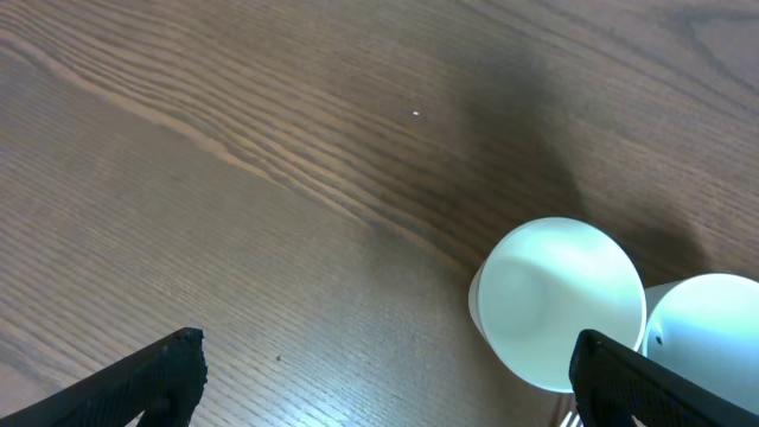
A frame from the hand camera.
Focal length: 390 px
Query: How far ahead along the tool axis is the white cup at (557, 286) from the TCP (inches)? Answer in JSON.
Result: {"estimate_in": 5.2}
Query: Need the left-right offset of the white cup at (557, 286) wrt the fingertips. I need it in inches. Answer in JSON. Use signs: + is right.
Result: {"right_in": 4.5}
